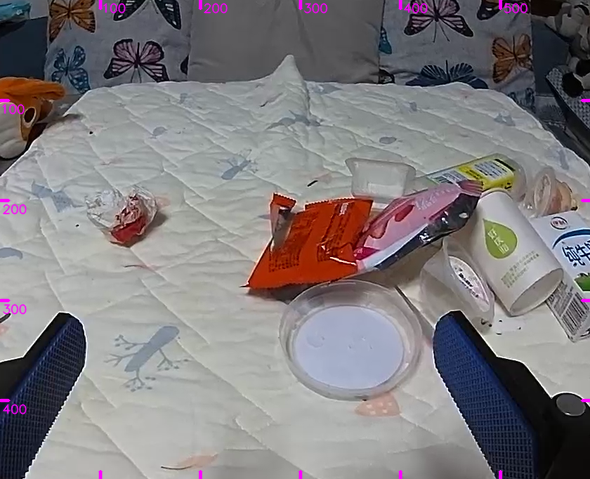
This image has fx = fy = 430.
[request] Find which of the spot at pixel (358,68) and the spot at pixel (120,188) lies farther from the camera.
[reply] the spot at pixel (358,68)
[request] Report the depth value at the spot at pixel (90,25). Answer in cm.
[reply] 112.2 cm
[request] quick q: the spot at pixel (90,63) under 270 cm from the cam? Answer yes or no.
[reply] yes
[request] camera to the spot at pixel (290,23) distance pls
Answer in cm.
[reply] 116.1 cm
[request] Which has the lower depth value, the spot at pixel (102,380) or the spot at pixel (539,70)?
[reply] the spot at pixel (102,380)
